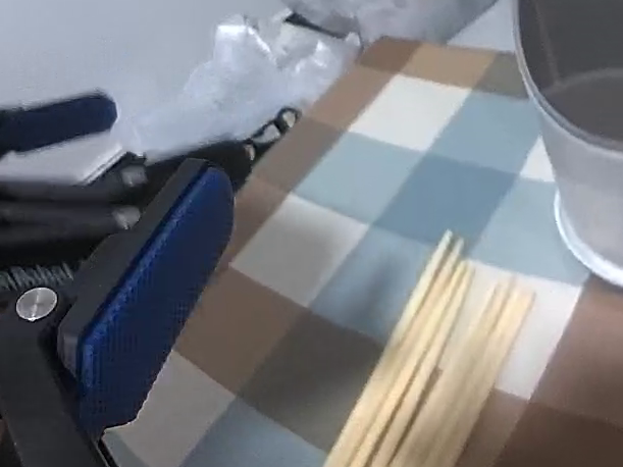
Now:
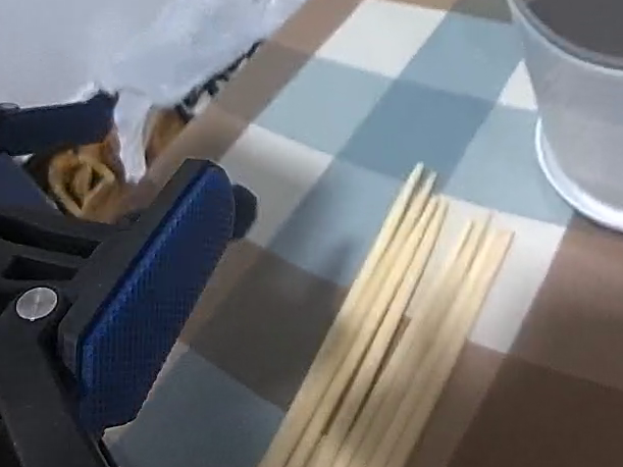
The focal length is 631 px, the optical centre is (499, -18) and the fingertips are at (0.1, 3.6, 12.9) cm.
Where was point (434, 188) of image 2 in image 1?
[462, 253]
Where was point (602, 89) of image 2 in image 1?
[613, 167]
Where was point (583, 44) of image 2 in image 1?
[596, 132]
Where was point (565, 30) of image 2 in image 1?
[580, 120]
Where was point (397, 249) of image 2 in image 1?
[429, 307]
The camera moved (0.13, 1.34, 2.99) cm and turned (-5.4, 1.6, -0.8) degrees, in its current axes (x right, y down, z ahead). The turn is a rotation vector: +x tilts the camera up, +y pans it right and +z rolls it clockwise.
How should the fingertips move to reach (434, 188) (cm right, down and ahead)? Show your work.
In image 1: (462, 253)
Lens distortion: too large to triangulate
Estimated depth ~ 28.5 cm
Right of the camera ~ -3.1 cm
Down from the camera ~ 9.7 cm
From the fingertips = (right, down, depth) - fingertips = (-3.1, 9.7, 28.5) - (0.1, 3.6, 12.9) = (-3.2, 6.1, 15.6) cm
Between the fingers? no
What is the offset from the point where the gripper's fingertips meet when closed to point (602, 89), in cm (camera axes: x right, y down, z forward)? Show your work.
In image 1: (613, 167)
Lens distortion: too large to triangulate
Estimated depth ~ 19.5 cm
Right of the camera = (x - centre x) * depth / focal length = (602 - 499) * 19.5 / 631 = 3.2 cm
Down from the camera = (y - centre y) * depth / focal length = (89 - (-18)) * 19.5 / 631 = 3.3 cm
From the fingertips = (right, down, depth) - fingertips = (3.2, 3.3, 19.5) - (0.1, 3.6, 12.9) = (3.1, -0.3, 6.6) cm
Between the fingers? no
